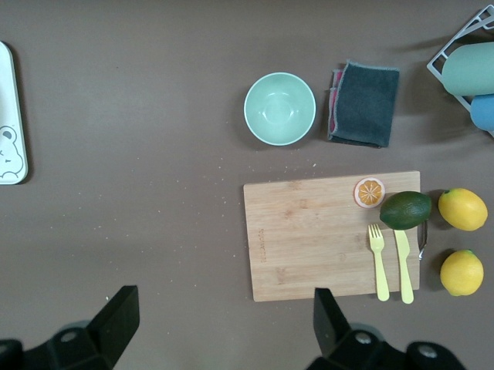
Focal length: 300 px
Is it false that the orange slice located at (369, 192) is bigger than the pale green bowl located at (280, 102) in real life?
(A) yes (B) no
(A)

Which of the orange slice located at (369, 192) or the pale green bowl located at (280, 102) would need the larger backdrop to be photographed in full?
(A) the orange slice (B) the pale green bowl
(B)

